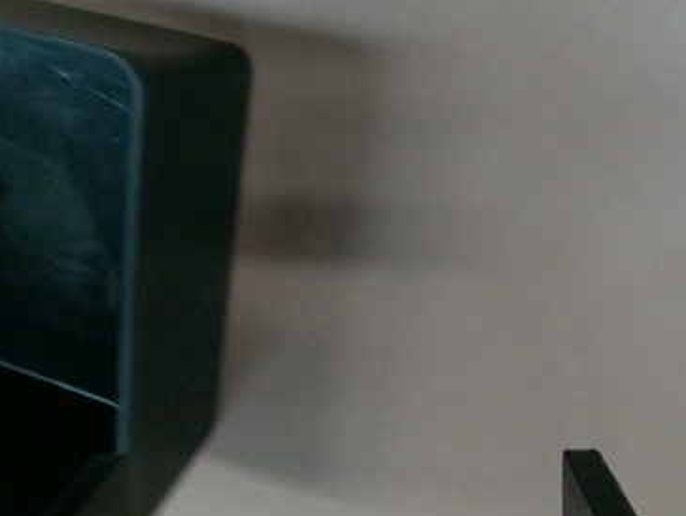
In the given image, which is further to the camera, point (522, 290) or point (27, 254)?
point (27, 254)

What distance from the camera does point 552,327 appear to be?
34.0 centimetres

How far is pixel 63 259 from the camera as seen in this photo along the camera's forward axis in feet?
1.308

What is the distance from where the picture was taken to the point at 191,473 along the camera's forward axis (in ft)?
1.498

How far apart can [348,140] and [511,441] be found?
170mm

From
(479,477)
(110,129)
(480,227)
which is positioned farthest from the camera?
(479,477)

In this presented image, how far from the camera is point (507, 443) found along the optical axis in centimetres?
37.1

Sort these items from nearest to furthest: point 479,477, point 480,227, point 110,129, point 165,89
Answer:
point 165,89 < point 480,227 < point 110,129 < point 479,477

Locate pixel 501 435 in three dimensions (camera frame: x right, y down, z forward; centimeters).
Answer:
(8.0, 8.9, 37.0)

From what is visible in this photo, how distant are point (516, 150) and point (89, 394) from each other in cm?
27.3

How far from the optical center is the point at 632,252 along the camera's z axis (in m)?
0.313

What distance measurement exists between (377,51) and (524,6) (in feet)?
0.224

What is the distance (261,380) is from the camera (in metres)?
0.412

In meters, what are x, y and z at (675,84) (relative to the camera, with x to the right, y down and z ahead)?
(0.135, -0.070, 0.282)

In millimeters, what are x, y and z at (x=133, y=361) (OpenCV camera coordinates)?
(-81, 40, 294)

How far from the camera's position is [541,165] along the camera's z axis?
0.314 meters

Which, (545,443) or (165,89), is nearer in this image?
(165,89)

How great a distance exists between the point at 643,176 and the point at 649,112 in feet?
0.091

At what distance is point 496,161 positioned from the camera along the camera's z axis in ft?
1.054

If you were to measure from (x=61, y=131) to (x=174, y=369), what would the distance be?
0.133 m

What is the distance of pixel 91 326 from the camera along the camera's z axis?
408 millimetres

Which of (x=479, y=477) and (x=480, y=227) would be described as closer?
(x=480, y=227)

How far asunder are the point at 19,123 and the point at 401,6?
0.670ft
